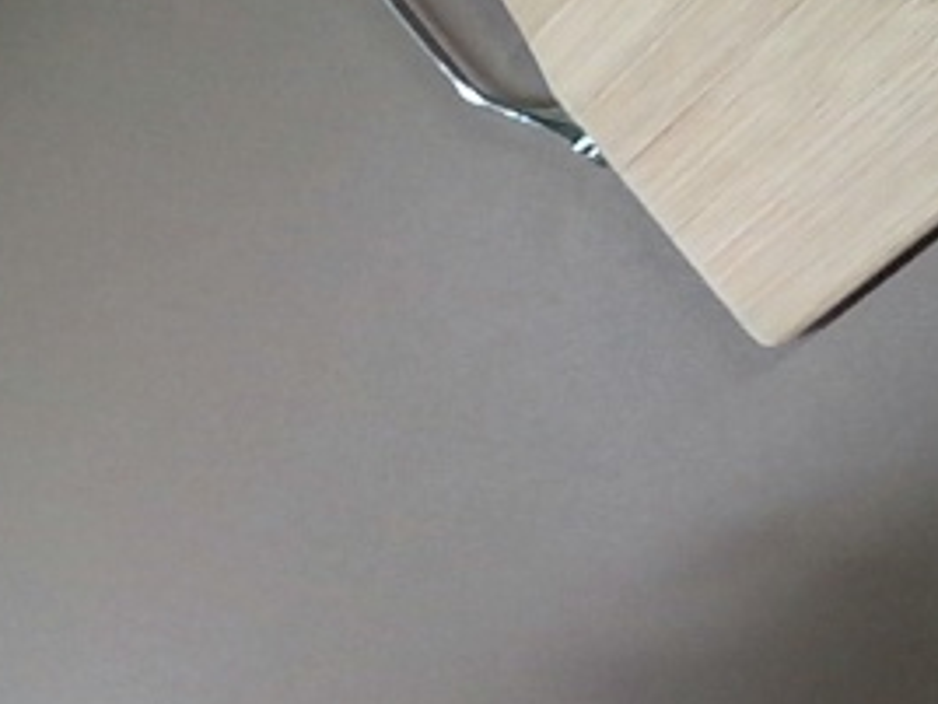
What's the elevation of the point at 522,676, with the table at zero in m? 0.000
